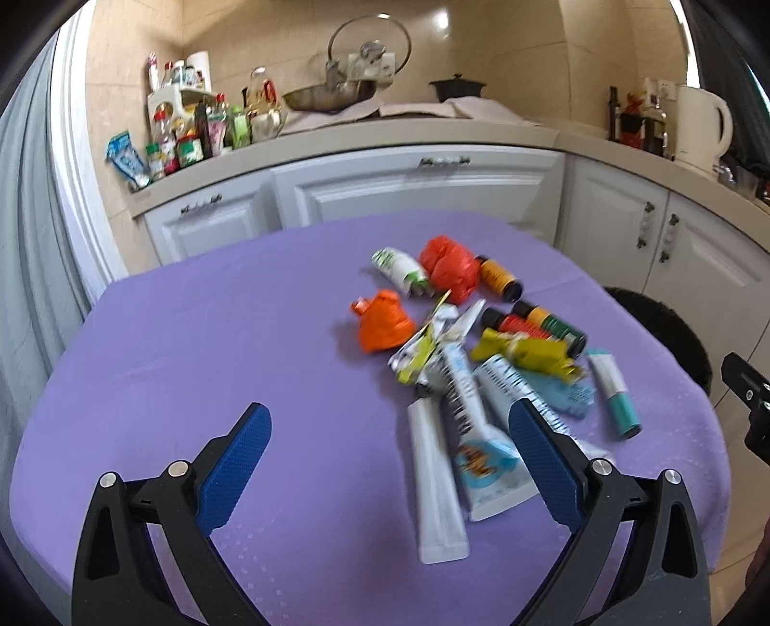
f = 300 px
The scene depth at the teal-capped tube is 6in.
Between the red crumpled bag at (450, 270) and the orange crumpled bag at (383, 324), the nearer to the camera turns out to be the orange crumpled bag.
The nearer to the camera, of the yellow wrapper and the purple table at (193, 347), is the yellow wrapper.
